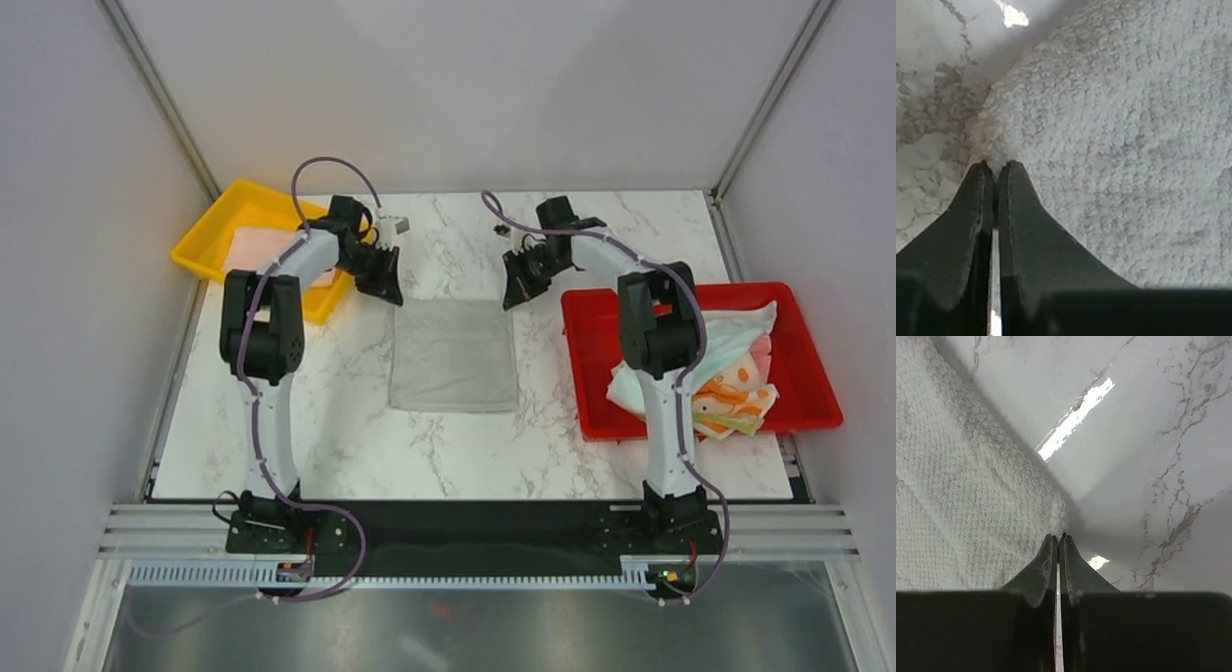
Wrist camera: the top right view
Q: In the actual world, the spot at pixel [1180, 107] is how far from the spot at pixel [944, 277]? Give it in centimeters.
A: 13.1cm
Q: how far apart the spot at pixel [1185, 163] and the spot at pixel [1225, 227]
Give it in centimeters.
A: 4.0cm
Q: what is distance of the spot at pixel [1003, 101] to the camera
Give it in centimeters.
A: 15.8cm
Q: Which of the spot at pixel [1180, 261] and the spot at pixel [1123, 7] is the camera farther from?
A: the spot at pixel [1180, 261]
Q: distance from camera to the spot at pixel [1225, 227]? Give it in centimeters.
A: 22.6cm
Q: the depth at the spot at pixel [1180, 107]? Give it in centimeters.
A: 19.0cm
Q: Which is the more faraway one, the spot at pixel [1185, 163] or the spot at pixel [944, 277]?
A: the spot at pixel [1185, 163]
